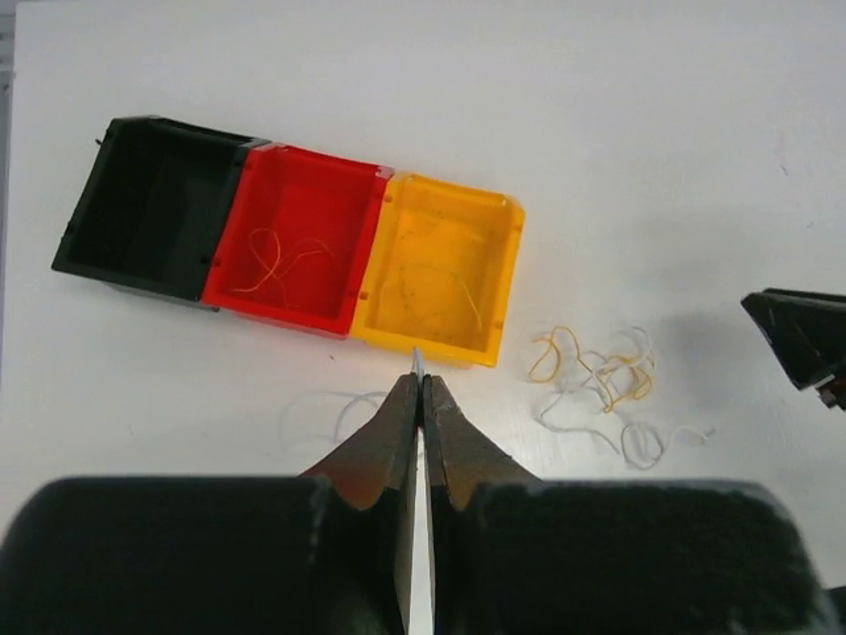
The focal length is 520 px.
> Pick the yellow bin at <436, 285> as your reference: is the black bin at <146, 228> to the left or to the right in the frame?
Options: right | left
left
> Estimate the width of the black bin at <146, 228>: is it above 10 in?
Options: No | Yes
No
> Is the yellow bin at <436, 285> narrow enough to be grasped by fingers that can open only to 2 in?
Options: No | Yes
No
